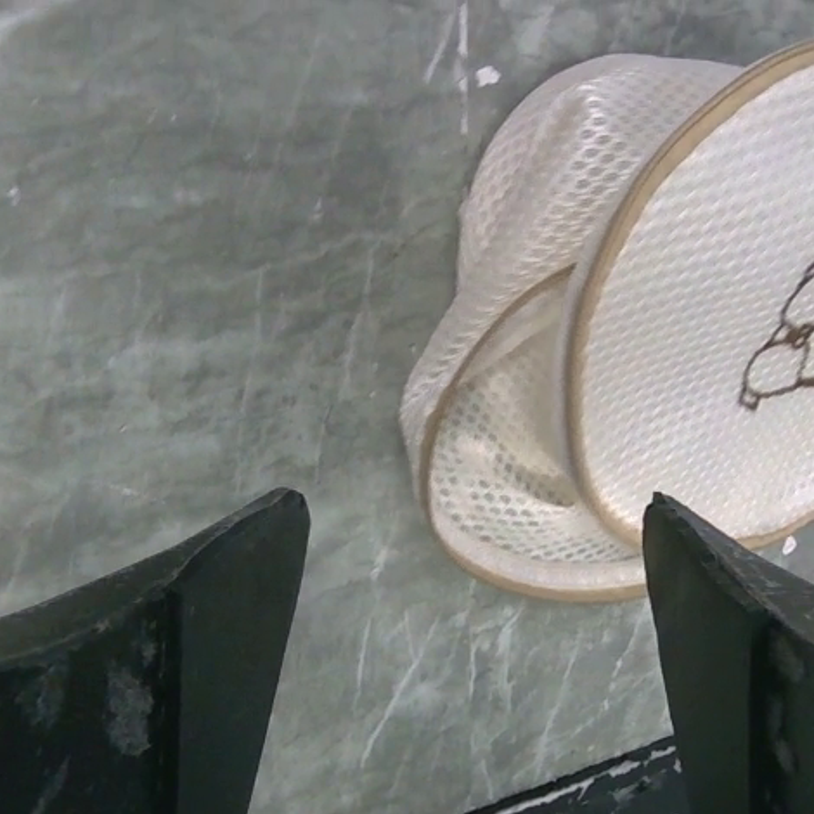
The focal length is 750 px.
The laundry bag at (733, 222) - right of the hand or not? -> Yes.
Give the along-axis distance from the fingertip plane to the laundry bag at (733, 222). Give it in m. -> 0.08 m.
